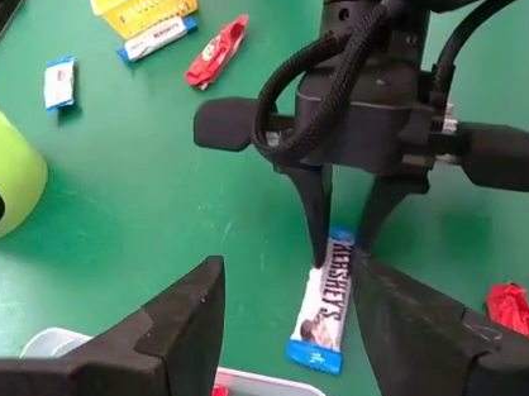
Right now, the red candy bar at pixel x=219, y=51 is 0.343 m from the gripper tips.
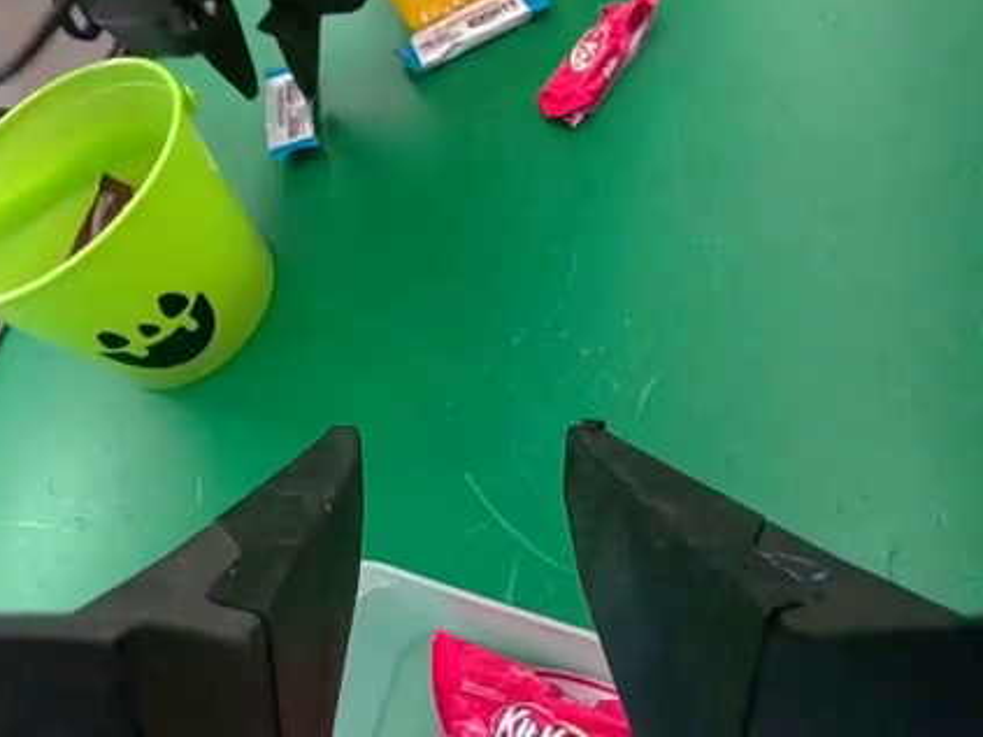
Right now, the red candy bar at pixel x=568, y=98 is 0.322 m from the gripper tips.
